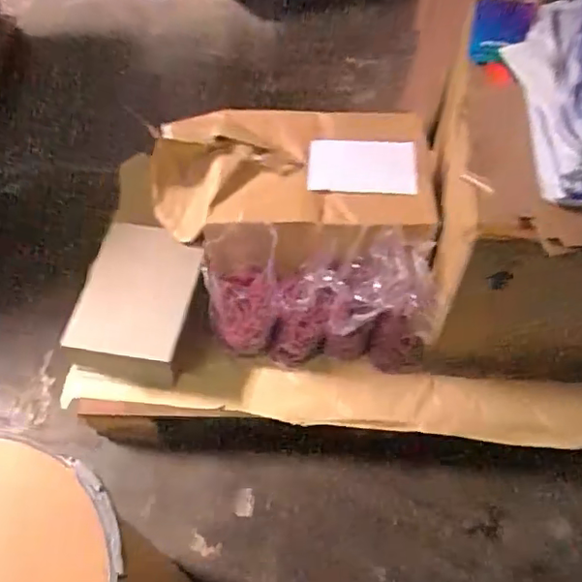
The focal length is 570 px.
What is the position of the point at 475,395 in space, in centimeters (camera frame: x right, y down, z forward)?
(34.7, 19.6, 106.2)

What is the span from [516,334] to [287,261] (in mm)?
470

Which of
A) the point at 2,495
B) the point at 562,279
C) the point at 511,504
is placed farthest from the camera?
the point at 511,504

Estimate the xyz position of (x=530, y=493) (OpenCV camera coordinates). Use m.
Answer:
(0.474, 0.401, 1.104)

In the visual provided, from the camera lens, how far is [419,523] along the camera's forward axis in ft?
3.571

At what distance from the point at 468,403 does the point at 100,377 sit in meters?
0.729

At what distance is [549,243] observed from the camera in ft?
2.578

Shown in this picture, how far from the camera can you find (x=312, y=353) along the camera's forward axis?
1125mm

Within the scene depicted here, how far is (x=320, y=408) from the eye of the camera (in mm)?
1076

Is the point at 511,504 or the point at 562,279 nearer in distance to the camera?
the point at 562,279

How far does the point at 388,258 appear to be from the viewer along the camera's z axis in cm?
99.6

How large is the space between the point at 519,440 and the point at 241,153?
0.763 metres

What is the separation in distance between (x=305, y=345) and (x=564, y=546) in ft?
2.045

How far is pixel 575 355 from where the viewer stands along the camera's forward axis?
3.259 feet

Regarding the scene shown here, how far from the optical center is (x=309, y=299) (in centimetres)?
104.7

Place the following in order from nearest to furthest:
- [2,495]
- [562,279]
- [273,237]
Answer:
[2,495], [562,279], [273,237]

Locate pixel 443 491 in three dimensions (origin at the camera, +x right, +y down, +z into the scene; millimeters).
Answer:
(305, 401, 1116)

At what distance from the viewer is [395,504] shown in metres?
1.111

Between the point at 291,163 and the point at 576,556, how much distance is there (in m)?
0.938

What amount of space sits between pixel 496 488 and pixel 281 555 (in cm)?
44.8

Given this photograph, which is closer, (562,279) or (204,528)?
(562,279)

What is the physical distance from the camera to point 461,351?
1.042 m

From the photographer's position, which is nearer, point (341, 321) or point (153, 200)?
point (341, 321)
